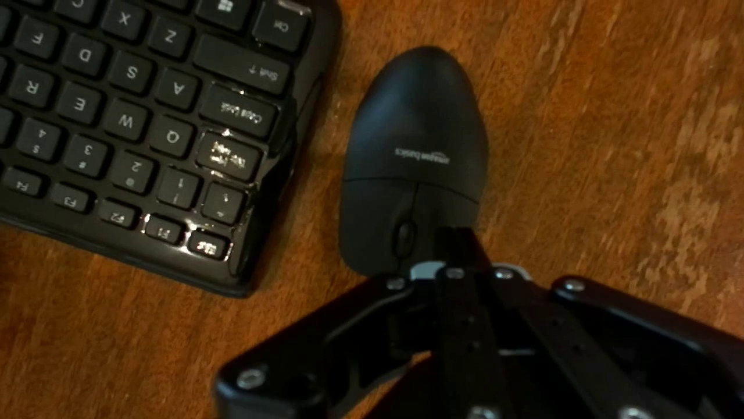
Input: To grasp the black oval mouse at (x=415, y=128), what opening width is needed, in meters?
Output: 0.059 meters
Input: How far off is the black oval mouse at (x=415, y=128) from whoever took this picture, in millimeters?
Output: 169 millimeters
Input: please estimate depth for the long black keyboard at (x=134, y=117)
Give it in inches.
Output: 6.7 inches
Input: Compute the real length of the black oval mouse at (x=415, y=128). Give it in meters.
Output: 0.096 meters
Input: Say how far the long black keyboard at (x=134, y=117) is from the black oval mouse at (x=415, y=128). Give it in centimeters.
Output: 11.3 centimeters
